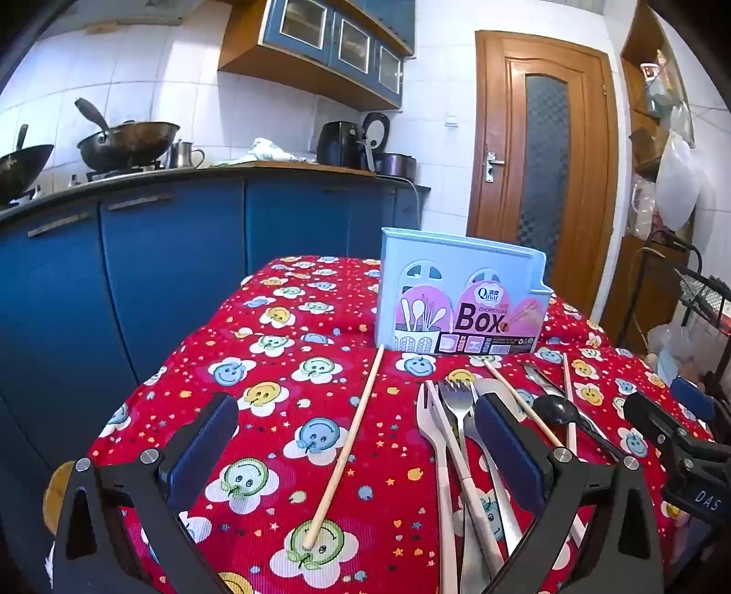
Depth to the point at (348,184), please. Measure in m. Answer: I'd estimate 0.983 meters.
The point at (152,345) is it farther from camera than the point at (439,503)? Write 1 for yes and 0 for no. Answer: 1
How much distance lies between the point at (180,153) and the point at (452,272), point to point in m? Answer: Looks like 1.039 meters.
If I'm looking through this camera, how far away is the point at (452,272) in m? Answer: Maybe 0.240 meters.
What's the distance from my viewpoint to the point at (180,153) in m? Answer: The point at (180,153) sits about 0.748 meters away.
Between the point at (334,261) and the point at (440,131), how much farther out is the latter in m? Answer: Something like 0.855 meters.
